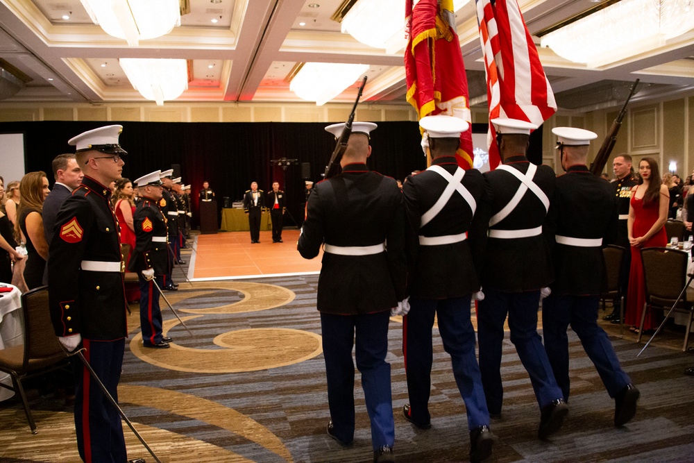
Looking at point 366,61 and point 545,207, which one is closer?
point 545,207

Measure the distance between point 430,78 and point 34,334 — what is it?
2.92m

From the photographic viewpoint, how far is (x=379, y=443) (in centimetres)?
245

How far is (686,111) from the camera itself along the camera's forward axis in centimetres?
1495

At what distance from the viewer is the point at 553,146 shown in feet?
63.6

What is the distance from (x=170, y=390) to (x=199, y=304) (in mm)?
2821

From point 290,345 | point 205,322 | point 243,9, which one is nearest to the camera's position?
point 290,345

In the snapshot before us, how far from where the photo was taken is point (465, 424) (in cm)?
303

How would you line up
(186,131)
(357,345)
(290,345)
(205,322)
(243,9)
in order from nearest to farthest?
(357,345)
(290,345)
(205,322)
(243,9)
(186,131)

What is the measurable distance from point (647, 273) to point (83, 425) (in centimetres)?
440

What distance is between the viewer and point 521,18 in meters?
3.55

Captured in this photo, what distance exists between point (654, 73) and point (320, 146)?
9.97 m

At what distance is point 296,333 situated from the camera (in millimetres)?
5039

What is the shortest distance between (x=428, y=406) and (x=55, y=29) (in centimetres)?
977

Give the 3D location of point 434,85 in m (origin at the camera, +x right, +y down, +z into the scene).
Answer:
(0.56, -0.94, 3.36)

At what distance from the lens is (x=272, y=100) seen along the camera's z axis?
16.9 m

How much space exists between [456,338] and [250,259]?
7.85 meters

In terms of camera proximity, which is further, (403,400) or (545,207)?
(403,400)

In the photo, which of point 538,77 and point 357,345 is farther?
point 538,77

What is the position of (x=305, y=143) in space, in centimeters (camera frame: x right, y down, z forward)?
(-144, -303, 1781)

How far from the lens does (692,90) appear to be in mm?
14445

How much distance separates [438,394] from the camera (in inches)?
137

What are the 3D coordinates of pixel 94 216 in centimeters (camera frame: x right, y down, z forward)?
(-112, -7, 229)
